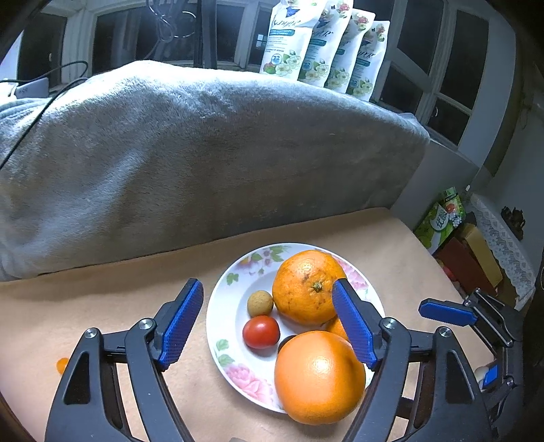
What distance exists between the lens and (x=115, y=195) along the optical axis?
5.18 inches

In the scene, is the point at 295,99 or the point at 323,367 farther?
the point at 295,99

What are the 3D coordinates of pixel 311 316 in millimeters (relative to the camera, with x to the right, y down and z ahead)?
(37, 79, 165)

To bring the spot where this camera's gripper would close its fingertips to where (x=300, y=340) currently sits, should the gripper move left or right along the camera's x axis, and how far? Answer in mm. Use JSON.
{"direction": "right", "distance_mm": 23}

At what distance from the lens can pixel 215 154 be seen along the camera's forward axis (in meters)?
0.158

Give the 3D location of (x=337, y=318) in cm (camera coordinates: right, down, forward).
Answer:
(6.5, 8.9, 17.6)

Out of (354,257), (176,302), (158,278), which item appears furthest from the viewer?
(354,257)

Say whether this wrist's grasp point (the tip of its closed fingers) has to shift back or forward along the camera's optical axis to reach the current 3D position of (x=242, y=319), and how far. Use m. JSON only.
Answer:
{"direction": "forward", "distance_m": 0.050}

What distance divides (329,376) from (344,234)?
0.228 m

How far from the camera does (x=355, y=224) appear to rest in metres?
0.315

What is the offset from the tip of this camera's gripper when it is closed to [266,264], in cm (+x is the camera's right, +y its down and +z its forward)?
(-0.1, 0.7, 8.9)

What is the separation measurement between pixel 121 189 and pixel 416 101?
190.1cm

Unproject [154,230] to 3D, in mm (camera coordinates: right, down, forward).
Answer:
(-104, 5, 171)

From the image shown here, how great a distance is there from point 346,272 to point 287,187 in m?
0.119

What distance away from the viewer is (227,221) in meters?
0.220

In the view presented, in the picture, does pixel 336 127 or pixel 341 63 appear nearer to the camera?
pixel 336 127

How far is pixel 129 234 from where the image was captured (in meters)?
0.159

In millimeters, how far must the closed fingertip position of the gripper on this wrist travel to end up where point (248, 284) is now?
79

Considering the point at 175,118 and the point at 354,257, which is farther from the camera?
the point at 354,257

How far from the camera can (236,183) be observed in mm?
190

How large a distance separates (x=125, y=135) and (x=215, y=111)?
7.0 cm

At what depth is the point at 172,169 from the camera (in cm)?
14.6

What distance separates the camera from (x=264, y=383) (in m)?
0.133

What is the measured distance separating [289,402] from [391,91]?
1.571 m

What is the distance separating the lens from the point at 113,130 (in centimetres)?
10.9

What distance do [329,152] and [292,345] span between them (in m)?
0.196

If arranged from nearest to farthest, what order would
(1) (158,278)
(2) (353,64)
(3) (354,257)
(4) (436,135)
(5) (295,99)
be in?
(5) (295,99) → (1) (158,278) → (3) (354,257) → (2) (353,64) → (4) (436,135)
